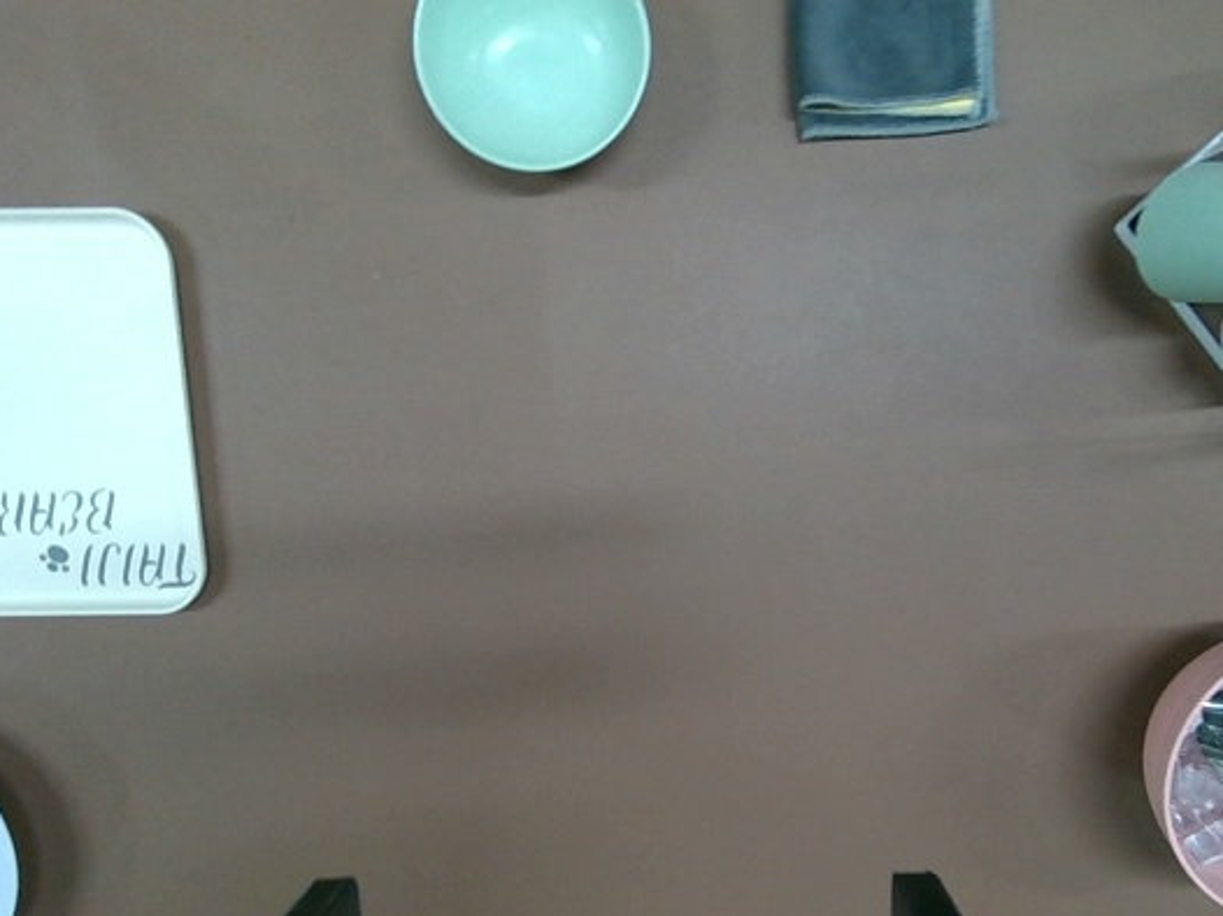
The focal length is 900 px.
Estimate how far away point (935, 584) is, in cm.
62.4
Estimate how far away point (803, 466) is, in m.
0.61
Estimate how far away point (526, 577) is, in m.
0.62
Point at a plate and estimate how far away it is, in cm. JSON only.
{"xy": [70, 517], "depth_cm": 61.4}
